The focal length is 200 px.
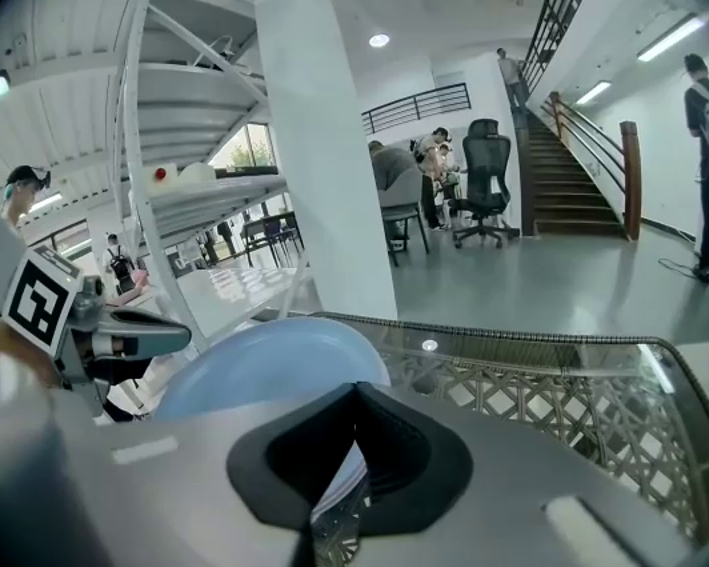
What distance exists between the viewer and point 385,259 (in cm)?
82.3

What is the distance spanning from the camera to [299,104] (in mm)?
492

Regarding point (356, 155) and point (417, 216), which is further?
point (417, 216)

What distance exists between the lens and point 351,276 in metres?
0.704

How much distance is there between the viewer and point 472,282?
3.990 feet

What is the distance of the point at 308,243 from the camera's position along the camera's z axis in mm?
693

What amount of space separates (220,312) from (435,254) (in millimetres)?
1774

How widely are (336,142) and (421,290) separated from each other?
3.287ft

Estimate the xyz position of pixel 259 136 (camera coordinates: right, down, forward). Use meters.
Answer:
(-3.177, -4.853, 5.461)

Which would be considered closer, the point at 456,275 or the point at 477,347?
the point at 477,347

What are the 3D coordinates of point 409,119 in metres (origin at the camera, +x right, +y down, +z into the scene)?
(1.636, -4.952, 4.952)

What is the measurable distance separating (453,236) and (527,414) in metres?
2.309

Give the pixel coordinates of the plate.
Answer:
(267, 359)

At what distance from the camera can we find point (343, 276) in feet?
2.304

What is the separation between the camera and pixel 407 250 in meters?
2.133

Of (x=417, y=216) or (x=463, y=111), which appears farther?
(x=463, y=111)

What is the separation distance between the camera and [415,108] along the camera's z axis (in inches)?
186.24

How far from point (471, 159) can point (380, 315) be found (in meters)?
1.608
